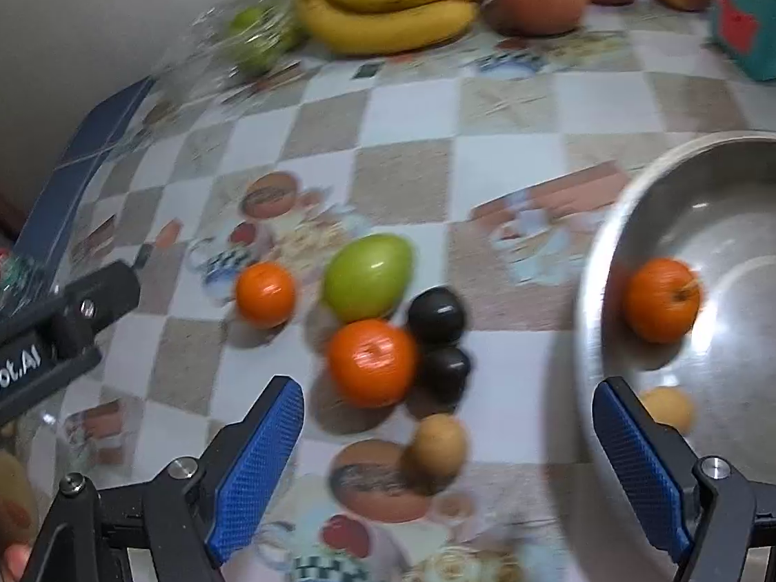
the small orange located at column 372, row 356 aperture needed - 3.8 cm
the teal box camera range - 19.7 cm
